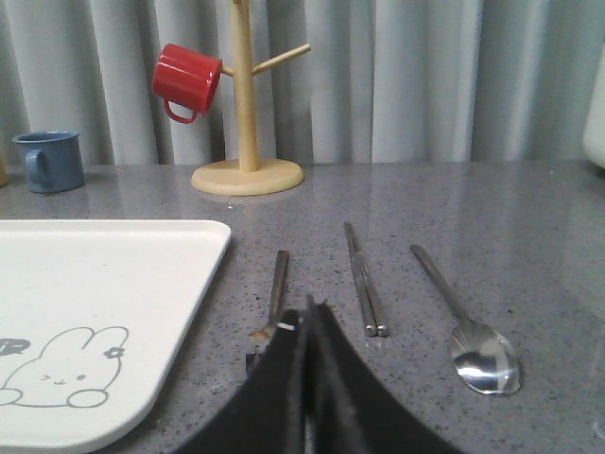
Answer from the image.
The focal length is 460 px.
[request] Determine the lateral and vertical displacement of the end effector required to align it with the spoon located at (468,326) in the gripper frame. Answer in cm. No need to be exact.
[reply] It's 10 centimeters right and 9 centimeters down.
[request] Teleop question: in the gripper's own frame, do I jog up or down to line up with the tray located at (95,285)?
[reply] Move down.
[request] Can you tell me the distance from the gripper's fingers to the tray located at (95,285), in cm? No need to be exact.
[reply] 29 centimeters, roughly.
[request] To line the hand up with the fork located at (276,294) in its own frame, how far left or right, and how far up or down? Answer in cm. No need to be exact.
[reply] You'd move 2 centimeters left and 10 centimeters down.
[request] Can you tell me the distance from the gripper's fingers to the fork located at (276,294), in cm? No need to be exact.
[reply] 22 centimeters, roughly.
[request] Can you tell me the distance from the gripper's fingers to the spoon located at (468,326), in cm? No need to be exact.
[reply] 20 centimeters, roughly.
